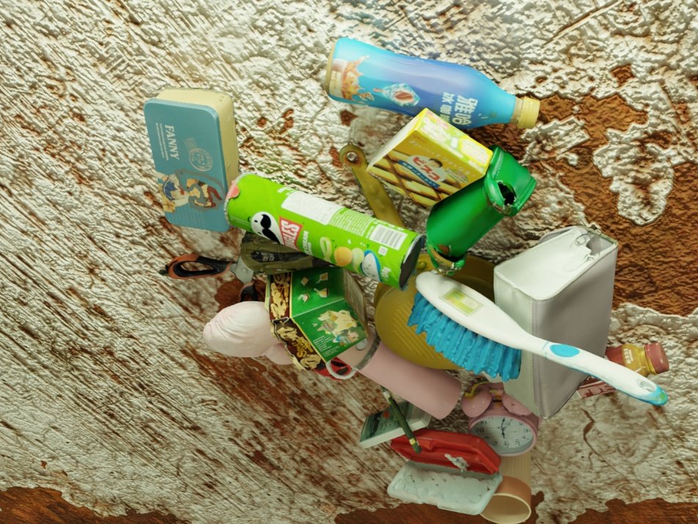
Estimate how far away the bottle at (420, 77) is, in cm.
68.9
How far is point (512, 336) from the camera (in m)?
0.70
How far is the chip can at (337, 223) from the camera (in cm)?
78.5
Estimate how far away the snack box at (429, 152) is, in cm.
72.5
